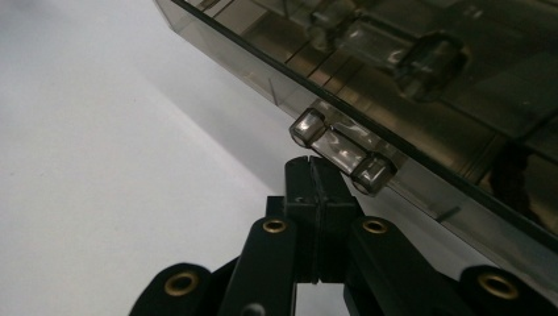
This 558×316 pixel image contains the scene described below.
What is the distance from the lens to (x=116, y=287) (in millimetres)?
140

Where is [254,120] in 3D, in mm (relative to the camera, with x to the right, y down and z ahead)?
(-14, -21, 162)

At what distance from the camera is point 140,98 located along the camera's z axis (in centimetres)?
18.8

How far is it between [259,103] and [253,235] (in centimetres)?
11.1

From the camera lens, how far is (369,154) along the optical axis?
79 mm

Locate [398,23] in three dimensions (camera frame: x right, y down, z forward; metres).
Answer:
(0.026, -0.030, 0.063)

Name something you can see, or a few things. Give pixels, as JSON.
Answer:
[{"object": "clear drawer handle", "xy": [342, 154]}]

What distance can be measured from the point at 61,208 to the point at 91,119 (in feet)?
0.198

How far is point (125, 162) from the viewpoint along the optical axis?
0.169 meters

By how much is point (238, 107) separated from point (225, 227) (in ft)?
0.227

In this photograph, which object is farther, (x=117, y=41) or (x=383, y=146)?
(x=117, y=41)

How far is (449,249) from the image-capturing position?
0.370 ft

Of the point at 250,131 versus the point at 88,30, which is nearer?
the point at 250,131

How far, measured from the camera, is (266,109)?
0.163 m

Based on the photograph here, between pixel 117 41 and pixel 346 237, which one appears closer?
pixel 346 237

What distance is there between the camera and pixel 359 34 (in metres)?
0.066

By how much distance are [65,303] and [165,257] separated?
56mm

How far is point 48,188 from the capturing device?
0.568 ft
